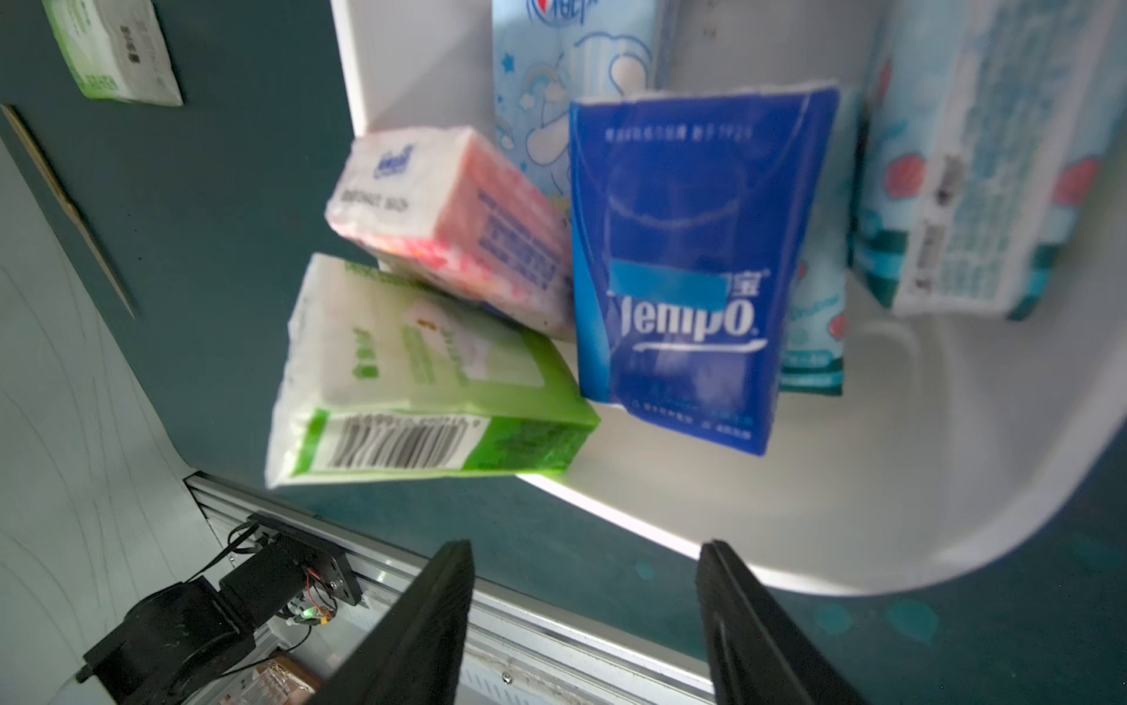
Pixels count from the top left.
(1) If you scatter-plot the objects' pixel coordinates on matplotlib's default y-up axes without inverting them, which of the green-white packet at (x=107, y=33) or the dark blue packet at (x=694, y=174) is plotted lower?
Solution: the green-white packet
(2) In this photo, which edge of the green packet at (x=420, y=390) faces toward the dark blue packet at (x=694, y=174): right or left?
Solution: right
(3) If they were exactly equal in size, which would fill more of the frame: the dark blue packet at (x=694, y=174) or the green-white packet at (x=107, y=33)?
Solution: the dark blue packet
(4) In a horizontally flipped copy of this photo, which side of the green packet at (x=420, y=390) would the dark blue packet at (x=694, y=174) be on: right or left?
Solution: left
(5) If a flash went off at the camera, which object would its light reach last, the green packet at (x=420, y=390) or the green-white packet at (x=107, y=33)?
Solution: the green-white packet
